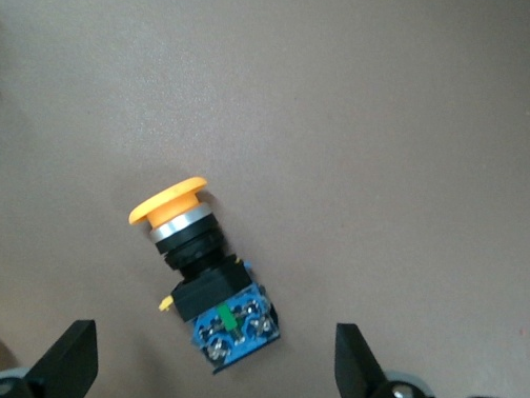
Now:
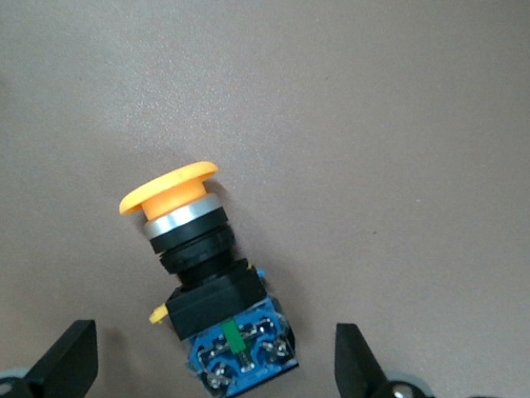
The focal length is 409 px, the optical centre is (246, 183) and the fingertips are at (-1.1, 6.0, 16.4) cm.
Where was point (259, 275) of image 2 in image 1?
[246, 267]
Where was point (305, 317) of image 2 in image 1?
[289, 300]
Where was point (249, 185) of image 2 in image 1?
[235, 193]
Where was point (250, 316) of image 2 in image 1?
[239, 300]
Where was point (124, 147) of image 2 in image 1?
[129, 168]
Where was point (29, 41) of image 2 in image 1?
[44, 83]
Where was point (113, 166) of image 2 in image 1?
[120, 185]
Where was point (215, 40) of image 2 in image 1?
[199, 72]
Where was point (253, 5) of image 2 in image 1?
[231, 40]
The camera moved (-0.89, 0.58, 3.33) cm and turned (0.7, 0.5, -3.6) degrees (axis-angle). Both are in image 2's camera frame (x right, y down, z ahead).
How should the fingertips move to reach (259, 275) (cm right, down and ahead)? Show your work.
Match in image 1: (246, 267)
Lens distortion: small
With the camera's turn undone = (246, 267) rotated by (-0.7, -0.5, 3.6) degrees = (237, 272)
Disparity in x = 237 - 259 = -22 px
Pixels from centre = 237 - 246 = -9 px
Depth = (focal length · move right - pixels from centre · move ahead) / disparity = (409 · (-0.89) - (-9) · 3.33) / (-22) = (-364.01 - (-29.97)) / (-22) = -334.04 / (-22) = 15.2 cm
Right of the camera = (x - centre x) · depth / focal length = (259 - 246) · 15.2 / 409 = 0.5 cm
Down from the camera = (y - centre y) · depth / focal length = (275 - 183) · 15.2 / 409 = 3.4 cm
From the fingertips = (right, down, depth) - fingertips = (0.5, 3.4, 15.2) - (-1.1, 6.0, 16.4) = (1.6, -2.6, -1.2) cm
Between the fingers? no
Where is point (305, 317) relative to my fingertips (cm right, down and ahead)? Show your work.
Match in image 1: (289, 300)
Lens distortion: small
With the camera's turn undone = (289, 300) rotated by (-0.7, -0.5, 3.6) degrees = (278, 308)
Disparity in x = 278 - 305 = -27 px
Pixels from centre = 278 - 246 = 32 px
Depth = (focal length · move right - pixels from centre · move ahead) / disparity = (409 · (-0.89) - 32 · 3.33) / (-27) = (-364.01 - 106.56) / (-27) = -470.57 / (-27) = 17.4 cm
Right of the camera = (x - centre x) · depth / focal length = (305 - 246) · 17.4 / 409 = 2.5 cm
Down from the camera = (y - centre y) · depth / focal length = (317 - 183) · 17.4 / 409 = 5.7 cm
From the fingertips = (right, down, depth) - fingertips = (2.5, 5.7, 17.4) - (-1.1, 6.0, 16.4) = (3.6, -0.3, 1.0) cm
Between the fingers? maybe
